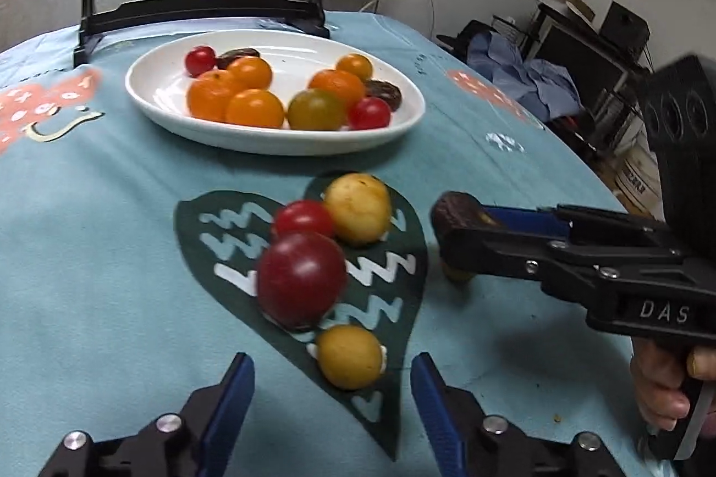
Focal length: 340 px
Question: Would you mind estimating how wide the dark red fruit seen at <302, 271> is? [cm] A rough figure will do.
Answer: ~3 centimetres

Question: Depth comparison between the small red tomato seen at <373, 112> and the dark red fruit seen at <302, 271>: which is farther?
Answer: The small red tomato

